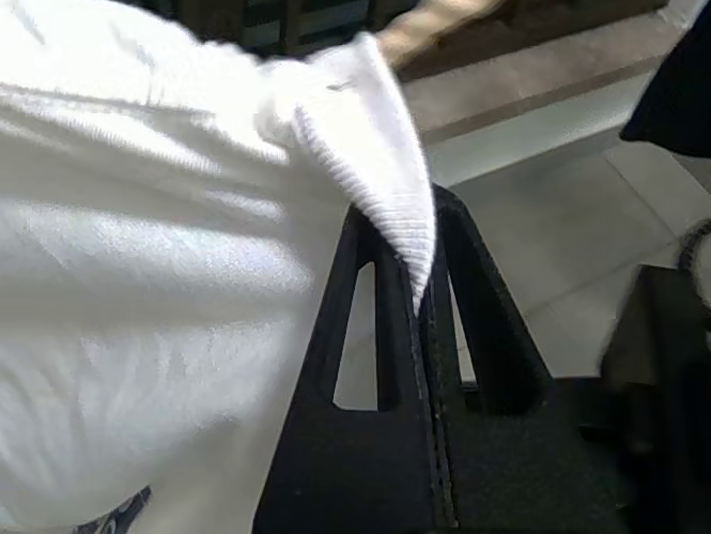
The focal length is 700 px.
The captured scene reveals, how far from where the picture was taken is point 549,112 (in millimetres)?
1204

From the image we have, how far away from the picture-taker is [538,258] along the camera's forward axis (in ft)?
4.069

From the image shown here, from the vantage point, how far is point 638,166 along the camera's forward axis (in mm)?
1391

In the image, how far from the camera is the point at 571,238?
50.15 inches

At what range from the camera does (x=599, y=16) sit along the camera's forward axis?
3.761 ft

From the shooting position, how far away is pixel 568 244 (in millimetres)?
1267

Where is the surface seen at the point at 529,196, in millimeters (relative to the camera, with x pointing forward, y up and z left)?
(1312, 133, -328)

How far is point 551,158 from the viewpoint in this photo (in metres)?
1.330

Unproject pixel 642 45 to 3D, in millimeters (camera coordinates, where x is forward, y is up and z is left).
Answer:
(1171, 377, -488)

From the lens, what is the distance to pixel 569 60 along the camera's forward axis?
1120 millimetres

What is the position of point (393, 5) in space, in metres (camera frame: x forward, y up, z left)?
(0.919, 0.350, -0.052)

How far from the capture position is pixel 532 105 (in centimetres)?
109.1
